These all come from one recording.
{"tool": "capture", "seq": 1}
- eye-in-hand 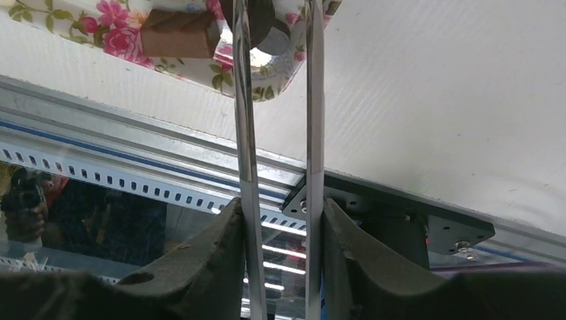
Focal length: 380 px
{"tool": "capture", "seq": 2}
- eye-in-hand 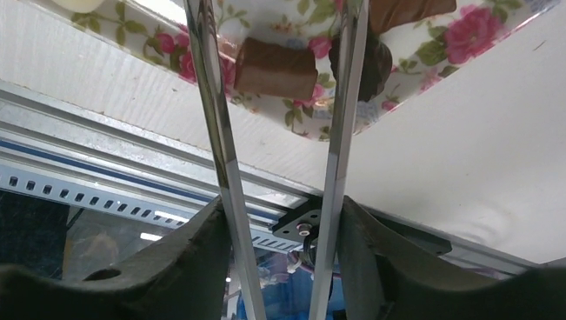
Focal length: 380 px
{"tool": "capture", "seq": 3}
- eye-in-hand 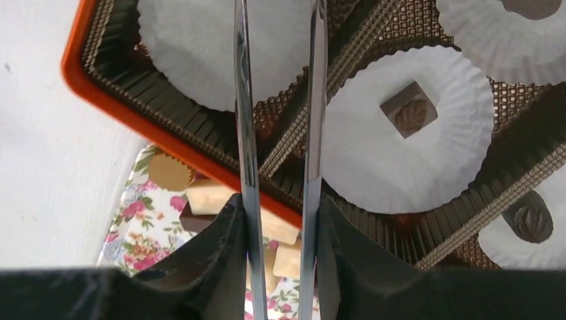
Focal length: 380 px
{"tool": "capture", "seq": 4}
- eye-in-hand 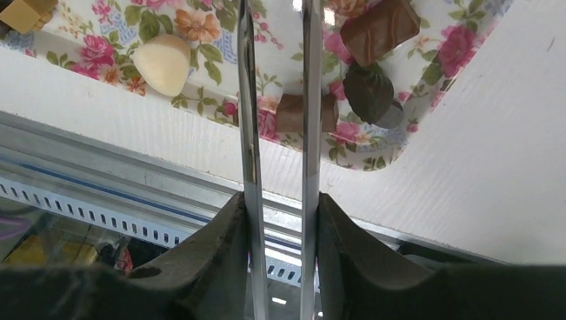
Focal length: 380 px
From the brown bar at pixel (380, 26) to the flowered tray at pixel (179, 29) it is 111 mm.
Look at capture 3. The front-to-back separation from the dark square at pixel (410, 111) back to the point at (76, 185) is 91 mm.
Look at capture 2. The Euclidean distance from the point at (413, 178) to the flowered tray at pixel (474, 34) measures 145 mm.
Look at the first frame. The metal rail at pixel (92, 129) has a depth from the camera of 293 mm.
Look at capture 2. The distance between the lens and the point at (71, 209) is 312 mm.
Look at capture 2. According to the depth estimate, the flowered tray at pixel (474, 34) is 159 mm from the camera.
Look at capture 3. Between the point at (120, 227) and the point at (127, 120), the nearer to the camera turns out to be the point at (127, 120).
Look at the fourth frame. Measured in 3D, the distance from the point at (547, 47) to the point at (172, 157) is 248 mm.
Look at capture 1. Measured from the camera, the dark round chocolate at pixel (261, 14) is 165 mm away.
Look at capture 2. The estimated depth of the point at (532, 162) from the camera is 271 mm.
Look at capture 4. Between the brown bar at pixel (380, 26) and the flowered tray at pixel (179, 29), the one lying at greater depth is the flowered tray.
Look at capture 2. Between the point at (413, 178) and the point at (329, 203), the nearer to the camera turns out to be the point at (329, 203).
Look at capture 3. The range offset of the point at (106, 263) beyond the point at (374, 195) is 80 mm.
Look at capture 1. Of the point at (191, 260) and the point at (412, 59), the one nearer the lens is the point at (191, 260).
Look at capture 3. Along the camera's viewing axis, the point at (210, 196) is 244 mm out.
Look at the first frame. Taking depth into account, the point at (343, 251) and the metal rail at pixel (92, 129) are 267 mm apart.
